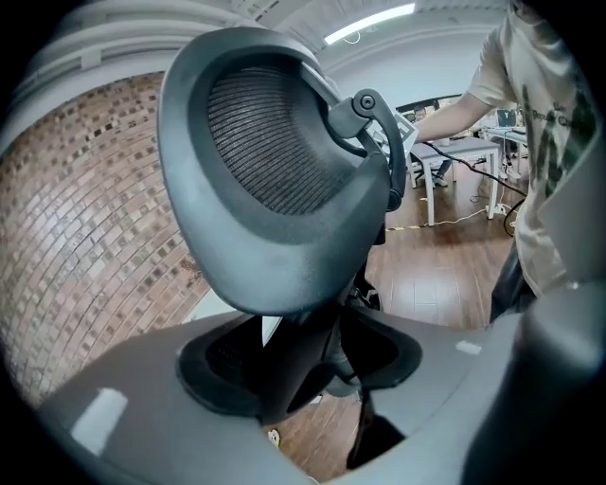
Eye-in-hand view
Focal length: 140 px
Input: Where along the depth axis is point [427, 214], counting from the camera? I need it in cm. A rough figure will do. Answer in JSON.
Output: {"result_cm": 136}
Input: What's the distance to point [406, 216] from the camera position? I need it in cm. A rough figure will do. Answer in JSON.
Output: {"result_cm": 153}
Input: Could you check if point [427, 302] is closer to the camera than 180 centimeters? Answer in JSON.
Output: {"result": true}
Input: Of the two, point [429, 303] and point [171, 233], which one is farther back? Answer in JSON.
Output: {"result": "point [429, 303]"}
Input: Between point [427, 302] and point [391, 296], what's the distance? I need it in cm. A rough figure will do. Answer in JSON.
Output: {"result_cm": 27}
